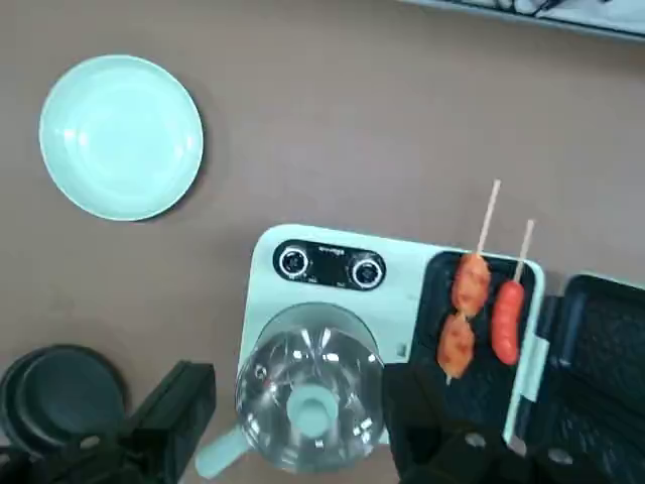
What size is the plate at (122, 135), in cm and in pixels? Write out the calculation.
Physical size ≈ 19.6 cm
Opposite edges: (121, 55), (121, 220)
Size in pixels = 220 - 55 = 165 px
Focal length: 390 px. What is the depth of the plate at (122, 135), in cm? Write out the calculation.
Depth = focal length × physical size / size in pixels = 390 × 19.6 / 165 = 46.3 cm
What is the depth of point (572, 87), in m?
0.494
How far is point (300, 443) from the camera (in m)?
0.371
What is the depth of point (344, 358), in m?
0.373
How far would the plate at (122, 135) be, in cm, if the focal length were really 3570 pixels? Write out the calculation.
Depth = focal length × physical size / size in pixels = 3570 × 19.6 / 165 = 424.1 cm
